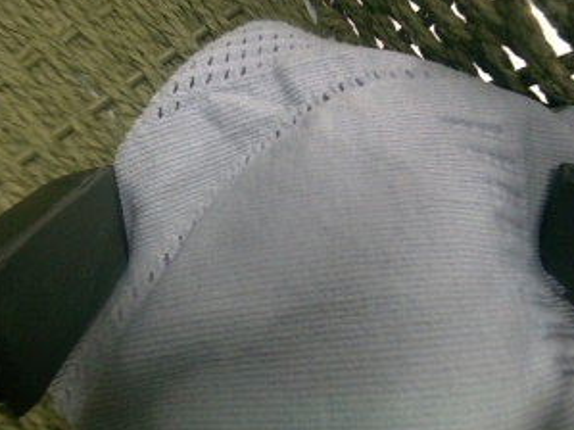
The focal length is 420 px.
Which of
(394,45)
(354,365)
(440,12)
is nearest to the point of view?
(354,365)

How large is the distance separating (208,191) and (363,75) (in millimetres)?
41

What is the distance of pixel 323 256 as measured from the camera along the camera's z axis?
0.253 ft

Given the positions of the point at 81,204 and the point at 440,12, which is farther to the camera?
the point at 440,12

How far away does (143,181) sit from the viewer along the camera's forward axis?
0.089 m

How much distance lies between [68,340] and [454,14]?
0.347ft

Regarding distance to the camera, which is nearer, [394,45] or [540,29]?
[540,29]

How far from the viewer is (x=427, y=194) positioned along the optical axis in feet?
0.256

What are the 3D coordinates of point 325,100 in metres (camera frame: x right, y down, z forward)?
(0.008, -0.024, 0.086)

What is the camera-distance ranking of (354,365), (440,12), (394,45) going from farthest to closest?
(394,45)
(440,12)
(354,365)

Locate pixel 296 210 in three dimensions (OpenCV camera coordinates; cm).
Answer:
(0.2, -0.1, 8.0)

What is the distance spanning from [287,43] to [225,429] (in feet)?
0.256

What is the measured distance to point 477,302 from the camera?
7.3cm

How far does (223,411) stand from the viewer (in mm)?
72

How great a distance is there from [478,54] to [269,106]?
46 mm

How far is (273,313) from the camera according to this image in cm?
7.5

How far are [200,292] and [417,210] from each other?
0.044 m

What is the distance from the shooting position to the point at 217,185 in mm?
87

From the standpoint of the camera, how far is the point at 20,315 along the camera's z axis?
58 millimetres

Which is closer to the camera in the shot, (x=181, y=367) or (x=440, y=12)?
(x=181, y=367)

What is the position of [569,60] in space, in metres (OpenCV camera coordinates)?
(0.058, -0.032, 0.083)

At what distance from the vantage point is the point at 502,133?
0.082 meters
